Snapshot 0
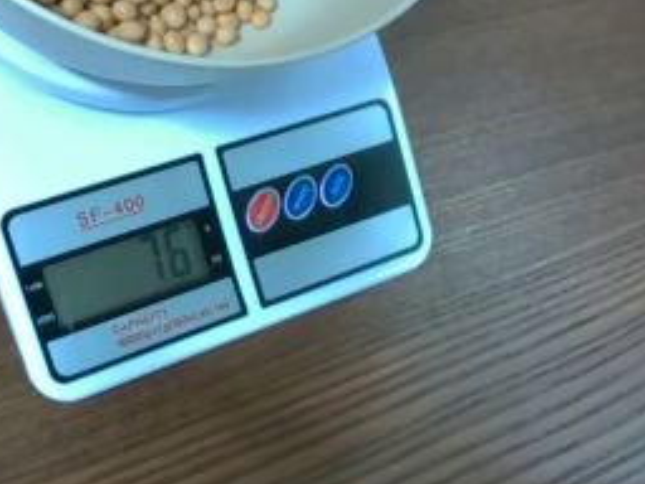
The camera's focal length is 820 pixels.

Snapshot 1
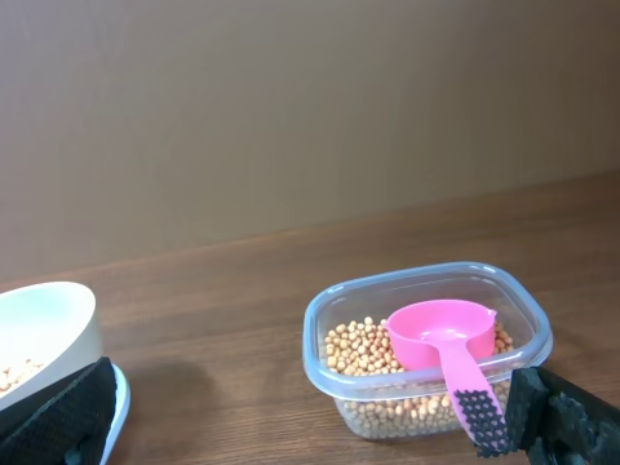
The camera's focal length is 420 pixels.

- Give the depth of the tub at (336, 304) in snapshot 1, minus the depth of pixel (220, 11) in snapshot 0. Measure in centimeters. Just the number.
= 9.1
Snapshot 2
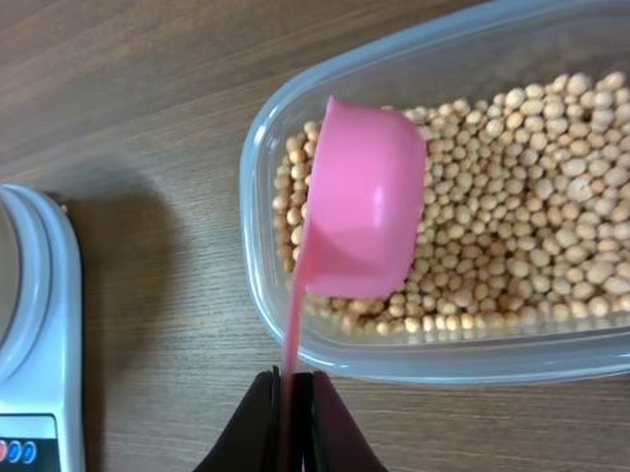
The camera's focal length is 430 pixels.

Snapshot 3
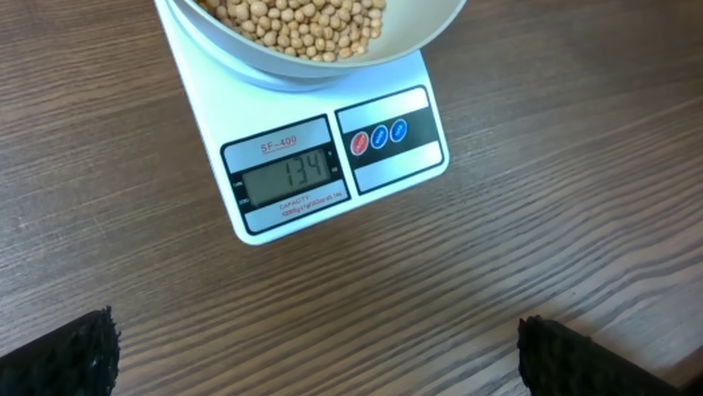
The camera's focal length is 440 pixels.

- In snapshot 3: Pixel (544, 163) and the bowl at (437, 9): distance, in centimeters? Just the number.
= 18.4
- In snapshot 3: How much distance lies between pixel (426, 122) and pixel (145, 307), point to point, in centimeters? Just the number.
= 20.6
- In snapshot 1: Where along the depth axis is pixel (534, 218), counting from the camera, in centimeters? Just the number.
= 52.8
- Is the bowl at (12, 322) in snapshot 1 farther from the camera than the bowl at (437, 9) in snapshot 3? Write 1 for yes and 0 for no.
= 1
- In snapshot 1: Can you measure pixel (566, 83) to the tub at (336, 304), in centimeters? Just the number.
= 47.5
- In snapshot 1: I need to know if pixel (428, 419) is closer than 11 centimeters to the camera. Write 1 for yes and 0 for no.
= 0
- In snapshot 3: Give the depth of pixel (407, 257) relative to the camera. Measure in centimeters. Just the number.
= 30.0
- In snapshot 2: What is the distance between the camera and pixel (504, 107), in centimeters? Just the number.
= 17.3
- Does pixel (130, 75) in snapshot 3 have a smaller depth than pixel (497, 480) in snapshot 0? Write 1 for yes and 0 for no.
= 1
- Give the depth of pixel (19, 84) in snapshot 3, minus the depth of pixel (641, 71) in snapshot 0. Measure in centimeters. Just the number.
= -15.4
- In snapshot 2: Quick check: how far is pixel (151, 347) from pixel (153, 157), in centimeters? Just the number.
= 12.5
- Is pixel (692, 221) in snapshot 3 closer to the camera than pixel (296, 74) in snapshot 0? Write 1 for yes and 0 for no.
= 0
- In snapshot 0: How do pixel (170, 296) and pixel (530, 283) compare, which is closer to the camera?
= pixel (170, 296)
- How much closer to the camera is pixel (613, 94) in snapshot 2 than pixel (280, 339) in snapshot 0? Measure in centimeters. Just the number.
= 13.3
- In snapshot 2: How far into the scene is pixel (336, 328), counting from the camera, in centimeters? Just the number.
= 15.9
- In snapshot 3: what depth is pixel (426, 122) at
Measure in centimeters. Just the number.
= 28.9
